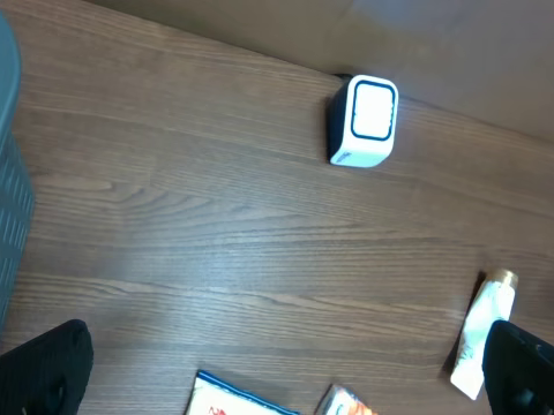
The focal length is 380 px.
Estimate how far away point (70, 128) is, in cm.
47.3
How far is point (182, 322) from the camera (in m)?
0.477
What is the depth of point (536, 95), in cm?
67.2
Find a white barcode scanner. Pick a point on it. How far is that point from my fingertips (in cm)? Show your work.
Where the fingertips would meet: at (277, 341), depth ≈ 9.5 cm
White barcode scanner: at (362, 108), depth ≈ 55.4 cm
Ahead = object depth − fingertip depth = 55.4 − 9.5 = 45.9 cm
Right of the fingertips ≈ 12.1 cm
Down from the fingertips ≈ -18.1 cm
Straight-line distance = √(ahead² + right² + down²) = √(45.9² + 12.1² + (-18.1)²) = 50.8 cm
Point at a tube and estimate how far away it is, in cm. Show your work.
Position in the image: (491, 309)
Opposite edges: (459, 388), (506, 270)
Size in the image = √((506 − 459)² + (388 − 270)²) = 127 px
True size ≈ 21.9 cm
Distance = focal length × true size / size in the image = 380 × 21.9 / 127 = 65.5 cm
